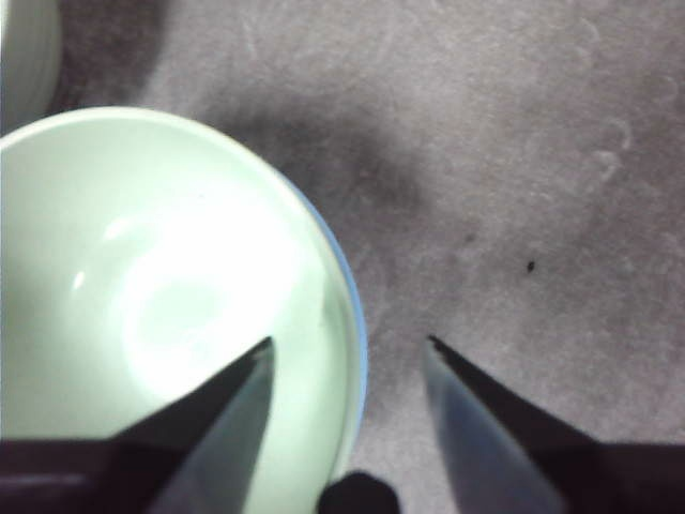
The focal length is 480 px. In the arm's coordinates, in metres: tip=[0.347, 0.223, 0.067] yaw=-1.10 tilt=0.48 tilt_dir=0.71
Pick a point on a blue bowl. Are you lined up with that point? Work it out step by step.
Blue bowl: pixel (360, 339)
Going straight down, the gripper lands at: (350, 348)
Error right in the picture ~ 0.002 m
Error up in the picture ~ 0.002 m
Picture right, in the arm's axes = (cos(yaw), sin(yaw)) = (cos(-1.10), sin(-1.10)) = (0.454, -0.891)
Picture up, in the arm's axes = (-sin(yaw), cos(yaw)) = (0.891, 0.454)
Move = error right * picture right + error up * picture up = 0.002 * (0.454, -0.891) + 0.002 * (0.891, 0.454) = (0.003, -0.001) m
New position = tip + move = (0.347, 0.223) + (0.003, -0.001) = (0.350, 0.222) m
Distance to move = sqrt(0.003**2 + (-0.001)**2) = 0.003 m
Lined up (within 0.02 m)? 0.003 < 0.02, so yes
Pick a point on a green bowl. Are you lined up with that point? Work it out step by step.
Green bowl: pixel (161, 311)
Going straight down, the gripper lands at: (350, 348)
Error right in the picture ~ -0.080 m
Error up in the picture ~ 0.008 m
Picture right, in the arm's axes = (cos(yaw), sin(yaw)) = (cos(-1.10), sin(-1.10)) = (0.454, -0.891)
Picture up, in the arm's axes = (-sin(yaw), cos(yaw)) = (0.891, 0.454)
Move = error right * picture right + error up * picture up = -0.080 * (0.454, -0.891) + 0.008 * (0.891, 0.454) = (-0.029, 0.075) m
New position = tip + move = (0.347, 0.223) + (-0.029, 0.075) = (0.318, 0.298) m
Distance to move = sqrt((-0.029)**2 + 0.075**2) = 0.080 m
Lined up (within 0.02 m)? 0.080 >= 0.02, so no
